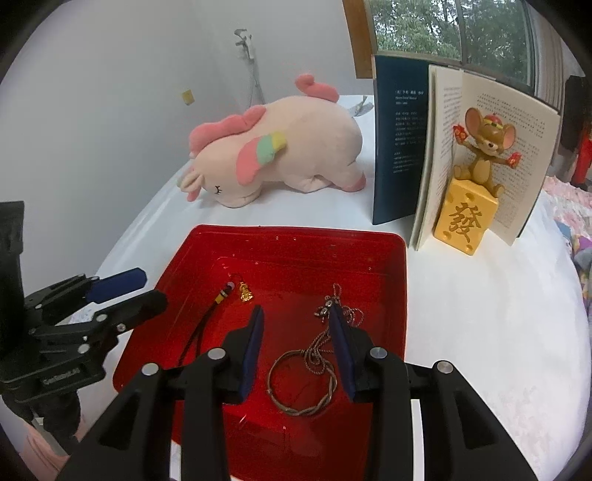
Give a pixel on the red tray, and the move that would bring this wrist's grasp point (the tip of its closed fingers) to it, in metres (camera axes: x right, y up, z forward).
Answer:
(370,244), offset (0.071, 0.045, 0.084)

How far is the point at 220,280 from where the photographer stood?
0.29 meters

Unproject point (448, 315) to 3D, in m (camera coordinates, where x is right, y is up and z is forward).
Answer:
(0.162, -0.066, 0.195)

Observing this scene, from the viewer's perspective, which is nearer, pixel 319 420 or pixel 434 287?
pixel 319 420

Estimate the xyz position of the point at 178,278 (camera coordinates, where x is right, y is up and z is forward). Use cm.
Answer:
(-14.4, -3.2, 25.3)

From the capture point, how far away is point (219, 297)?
265 mm

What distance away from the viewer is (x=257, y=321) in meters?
0.10

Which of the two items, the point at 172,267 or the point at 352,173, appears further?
the point at 352,173

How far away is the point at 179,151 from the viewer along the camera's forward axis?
1168 millimetres

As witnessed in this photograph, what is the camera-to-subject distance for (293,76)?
4.206 ft

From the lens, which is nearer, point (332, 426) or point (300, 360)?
point (332, 426)

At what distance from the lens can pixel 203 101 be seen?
121.6 cm

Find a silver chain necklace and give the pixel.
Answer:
(326,333)

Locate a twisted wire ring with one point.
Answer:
[302, 385]

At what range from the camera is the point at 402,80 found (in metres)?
0.15

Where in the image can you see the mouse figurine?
(481, 147)

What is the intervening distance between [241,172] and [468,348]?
0.35 metres

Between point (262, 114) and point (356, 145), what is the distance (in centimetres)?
14.7

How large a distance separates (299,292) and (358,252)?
8.1 centimetres

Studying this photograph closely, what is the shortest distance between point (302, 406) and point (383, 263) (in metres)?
0.16

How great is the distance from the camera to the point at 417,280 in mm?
231
